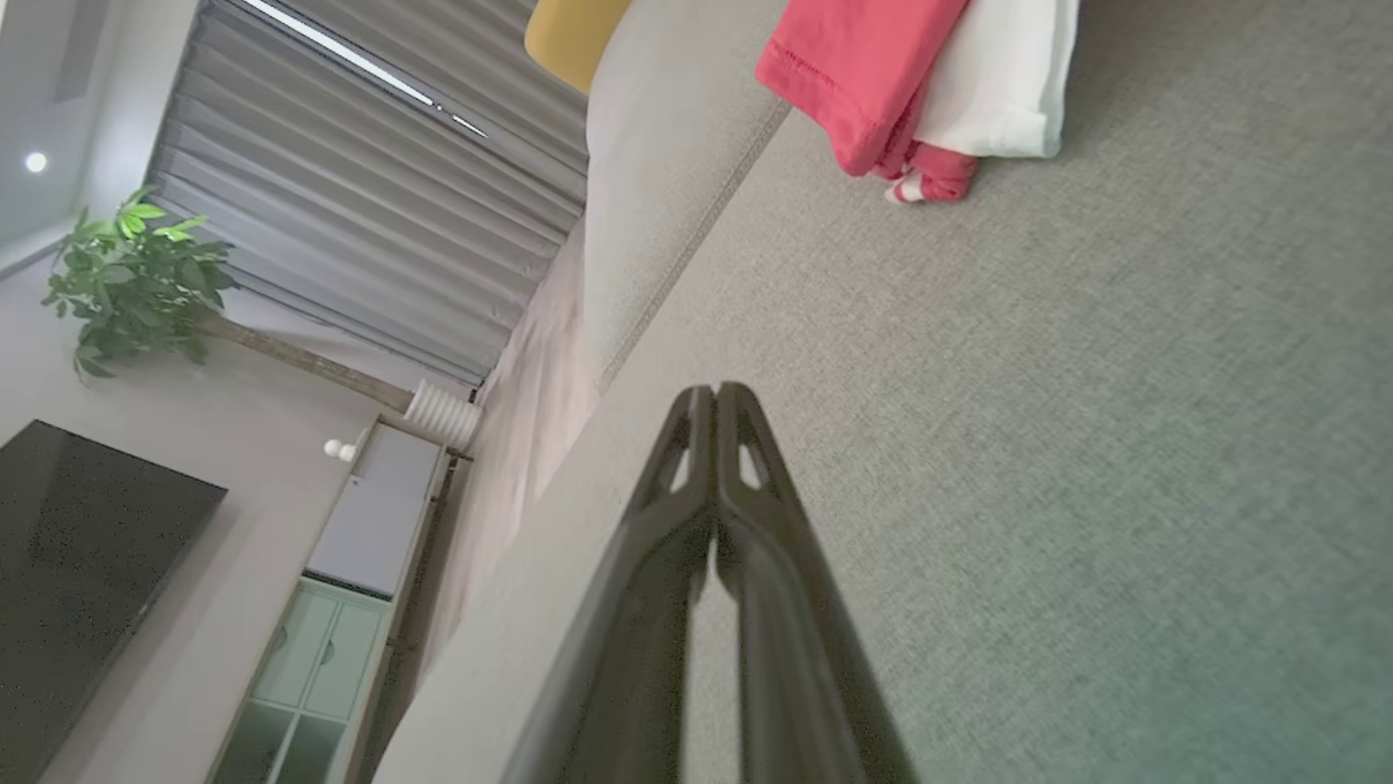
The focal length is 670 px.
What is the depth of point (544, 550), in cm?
40.8
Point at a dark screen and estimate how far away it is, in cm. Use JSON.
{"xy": [8, 582], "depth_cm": 189.5}
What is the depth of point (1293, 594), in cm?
10.9
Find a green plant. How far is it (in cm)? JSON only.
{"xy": [135, 279], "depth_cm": 267.9}
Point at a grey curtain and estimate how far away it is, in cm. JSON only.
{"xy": [367, 147], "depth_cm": 338.1}
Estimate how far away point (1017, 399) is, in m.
0.165
